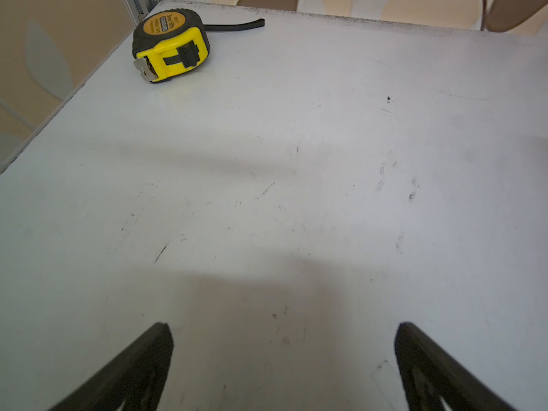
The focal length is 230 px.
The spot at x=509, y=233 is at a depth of 154mm.
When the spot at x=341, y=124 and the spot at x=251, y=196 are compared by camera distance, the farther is the spot at x=341, y=124.
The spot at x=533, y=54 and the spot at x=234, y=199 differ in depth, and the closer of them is the spot at x=234, y=199.
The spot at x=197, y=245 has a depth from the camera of 158mm.
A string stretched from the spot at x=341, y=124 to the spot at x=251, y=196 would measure 109mm.
